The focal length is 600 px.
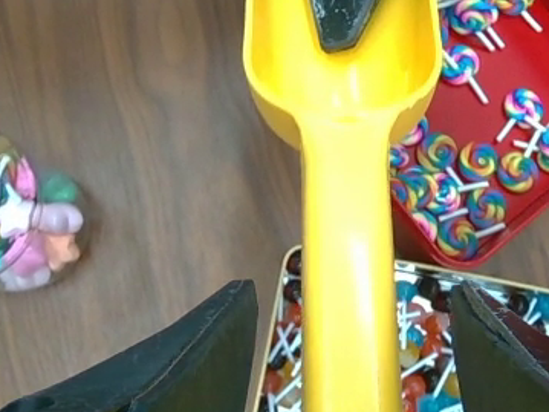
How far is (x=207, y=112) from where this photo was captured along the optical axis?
379 millimetres

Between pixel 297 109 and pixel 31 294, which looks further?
pixel 31 294

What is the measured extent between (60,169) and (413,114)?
0.263 m

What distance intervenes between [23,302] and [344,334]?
28.1 cm

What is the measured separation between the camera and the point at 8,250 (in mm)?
310

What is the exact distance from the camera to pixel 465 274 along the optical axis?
1.128ft

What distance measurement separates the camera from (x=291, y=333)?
0.340m

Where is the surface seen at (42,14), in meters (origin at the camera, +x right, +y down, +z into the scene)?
(-0.140, -0.116, 0.390)

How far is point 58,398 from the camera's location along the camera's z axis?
0.269 feet

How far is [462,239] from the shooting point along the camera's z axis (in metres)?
0.356

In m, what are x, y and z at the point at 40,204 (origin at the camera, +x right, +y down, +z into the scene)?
(-0.122, -0.001, 0.335)

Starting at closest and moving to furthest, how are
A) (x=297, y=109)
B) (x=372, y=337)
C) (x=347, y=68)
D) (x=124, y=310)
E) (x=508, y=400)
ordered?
1. (x=508, y=400)
2. (x=372, y=337)
3. (x=297, y=109)
4. (x=347, y=68)
5. (x=124, y=310)

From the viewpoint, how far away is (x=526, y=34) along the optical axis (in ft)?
1.262

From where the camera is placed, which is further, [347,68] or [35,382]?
[35,382]

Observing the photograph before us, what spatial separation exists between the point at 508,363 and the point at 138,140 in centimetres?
31.7

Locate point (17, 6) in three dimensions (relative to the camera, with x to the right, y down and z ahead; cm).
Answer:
(-15.5, -12.1, 39.1)

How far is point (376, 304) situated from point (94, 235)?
266 mm

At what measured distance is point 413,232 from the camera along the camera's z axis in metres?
0.319

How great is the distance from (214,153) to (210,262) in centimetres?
6.6

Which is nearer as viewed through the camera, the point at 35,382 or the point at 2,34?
the point at 35,382

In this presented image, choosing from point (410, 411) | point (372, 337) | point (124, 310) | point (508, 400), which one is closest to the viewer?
point (508, 400)

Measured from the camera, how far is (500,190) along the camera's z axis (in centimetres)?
36.6

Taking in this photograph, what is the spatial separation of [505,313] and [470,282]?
9.59 inches
